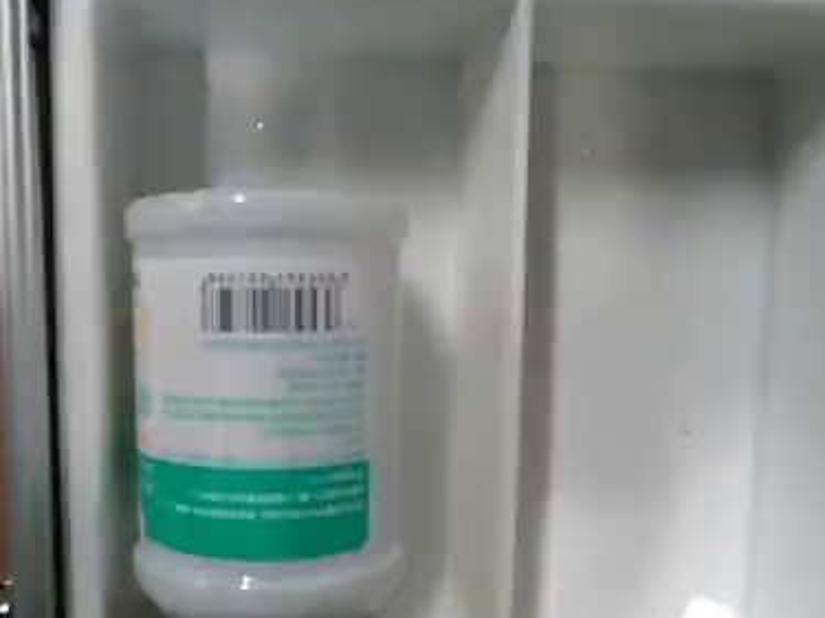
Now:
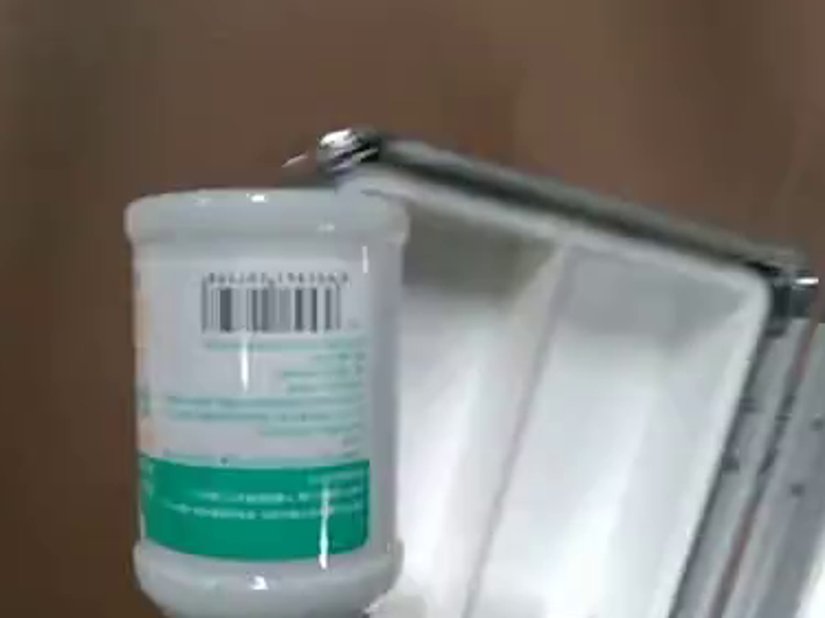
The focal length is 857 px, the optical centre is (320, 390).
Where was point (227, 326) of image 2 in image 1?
moved
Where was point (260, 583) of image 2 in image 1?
moved
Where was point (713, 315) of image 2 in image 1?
out of view
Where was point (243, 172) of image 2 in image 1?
hidden
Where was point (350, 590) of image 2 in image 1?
moved
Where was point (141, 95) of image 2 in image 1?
out of view
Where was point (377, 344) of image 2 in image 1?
moved
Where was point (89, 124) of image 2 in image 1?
out of view
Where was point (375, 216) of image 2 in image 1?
moved
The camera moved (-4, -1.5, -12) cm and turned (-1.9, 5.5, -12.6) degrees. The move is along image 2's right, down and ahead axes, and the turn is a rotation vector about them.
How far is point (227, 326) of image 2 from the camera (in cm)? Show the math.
Same point in image 1: it moved, so can't triangulate
Estimated depth ~ 12.4 cm
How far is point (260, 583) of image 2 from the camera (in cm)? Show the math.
Same point in image 1: it moved, so can't triangulate
Estimated depth ~ 12.7 cm
